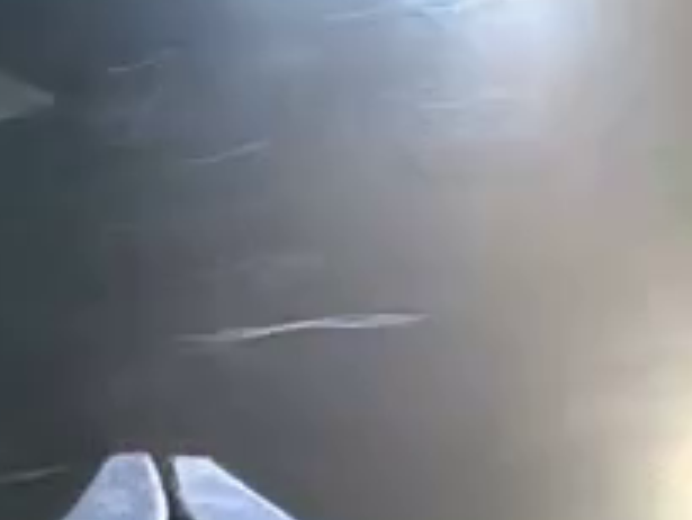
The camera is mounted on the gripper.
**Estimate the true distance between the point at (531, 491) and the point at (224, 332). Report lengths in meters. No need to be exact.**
I get 0.07 m.

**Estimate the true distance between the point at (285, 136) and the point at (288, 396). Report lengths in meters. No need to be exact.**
I get 0.05 m.

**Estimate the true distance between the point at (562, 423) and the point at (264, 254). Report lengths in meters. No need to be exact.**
I get 0.07 m.

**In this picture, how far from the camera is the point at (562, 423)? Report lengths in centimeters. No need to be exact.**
22 cm from the camera.

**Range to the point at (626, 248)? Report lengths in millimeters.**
Around 243 mm.

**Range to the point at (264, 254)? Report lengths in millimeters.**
Looks like 191 mm.

